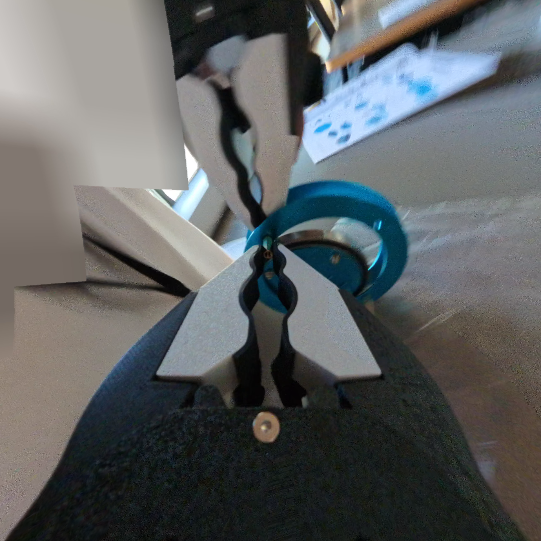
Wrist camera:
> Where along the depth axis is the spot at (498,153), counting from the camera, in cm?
23.7 cm
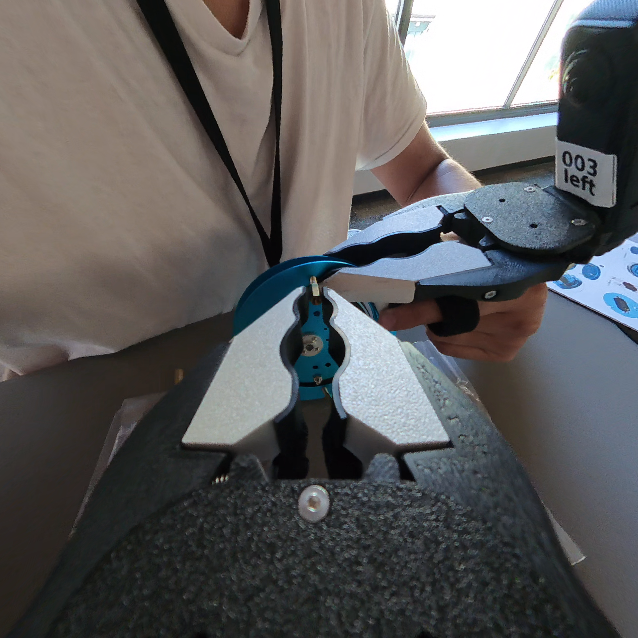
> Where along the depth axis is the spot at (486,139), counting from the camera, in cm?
197.1 cm
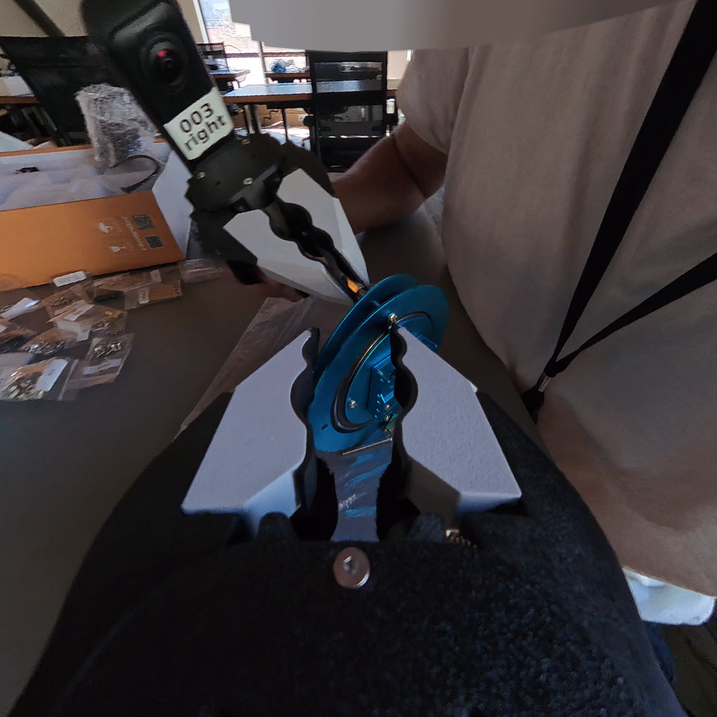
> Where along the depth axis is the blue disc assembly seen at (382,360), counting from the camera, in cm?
15.6 cm
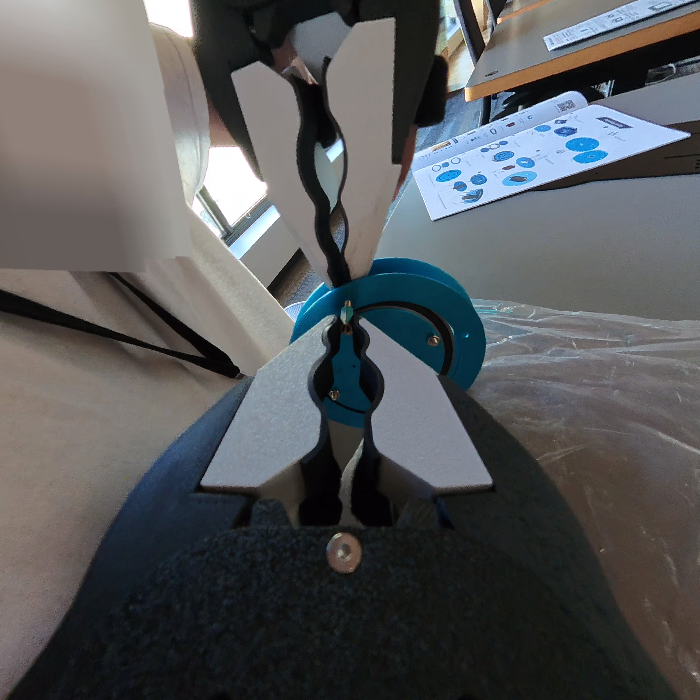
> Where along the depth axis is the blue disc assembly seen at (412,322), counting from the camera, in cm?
15.8 cm
